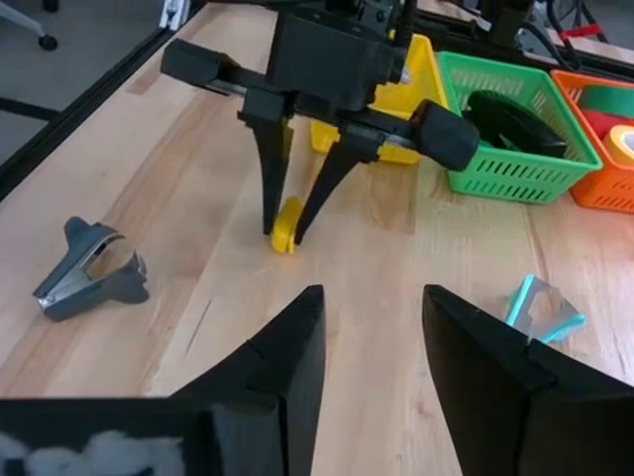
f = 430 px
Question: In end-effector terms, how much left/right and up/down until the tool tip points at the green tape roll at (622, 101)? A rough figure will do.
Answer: For the TCP to aim directly at the green tape roll at (622, 101), the required in-plane correction is 24 cm to the right and 3 cm up.

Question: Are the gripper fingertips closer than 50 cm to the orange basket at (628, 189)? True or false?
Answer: True

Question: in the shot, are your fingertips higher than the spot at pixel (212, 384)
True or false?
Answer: True.

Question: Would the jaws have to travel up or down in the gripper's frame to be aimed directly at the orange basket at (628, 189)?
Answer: In the gripper's own frame, the vertical direction toward the orange basket at (628, 189) is down.

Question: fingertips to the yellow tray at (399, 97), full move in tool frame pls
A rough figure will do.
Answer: To touch the yellow tray at (399, 97), the robot must shift its gripper 4 cm to the right, 3 cm up and 35 cm forward.

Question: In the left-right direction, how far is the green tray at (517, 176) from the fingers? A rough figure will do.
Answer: To be in line with the green tray at (517, 176), the fingertips should slide 12 cm to the right.

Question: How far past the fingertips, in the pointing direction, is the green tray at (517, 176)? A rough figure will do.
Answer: For the fingertips to be even with the green tray at (517, 176), the arm must advance 23 cm.

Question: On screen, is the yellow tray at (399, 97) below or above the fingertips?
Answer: In the photo, the yellow tray at (399, 97) is above the fingertips.

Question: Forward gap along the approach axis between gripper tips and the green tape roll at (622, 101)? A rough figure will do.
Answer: The forward distance from the fingertips along the approach axis to the green tape roll at (622, 101) is 31 cm.

